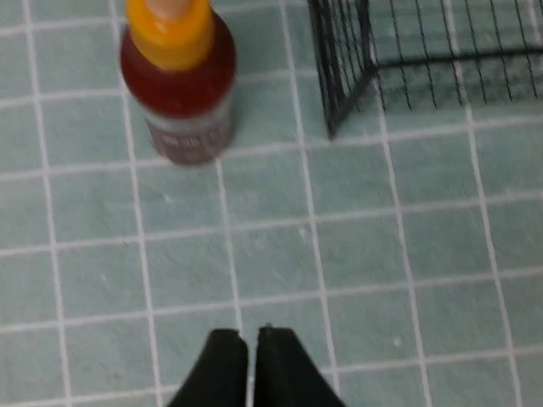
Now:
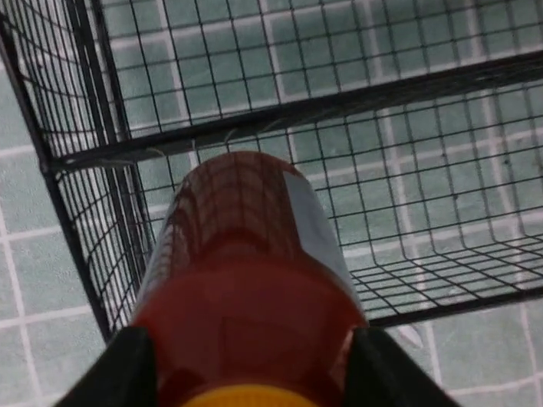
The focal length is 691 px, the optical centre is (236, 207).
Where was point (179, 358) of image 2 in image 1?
moved
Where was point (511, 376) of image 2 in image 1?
out of view
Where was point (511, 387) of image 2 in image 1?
out of view
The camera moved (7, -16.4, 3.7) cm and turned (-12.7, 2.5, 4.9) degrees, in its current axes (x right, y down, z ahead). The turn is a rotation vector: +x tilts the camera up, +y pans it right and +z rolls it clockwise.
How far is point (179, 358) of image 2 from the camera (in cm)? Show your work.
Same point in image 1: it moved, so can't triangulate
Depth by eye ≈ 14.1 cm
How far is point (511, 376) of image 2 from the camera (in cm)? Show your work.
Same point in image 1: out of view, so can't triangulate
Depth by eye ≈ 34.8 cm
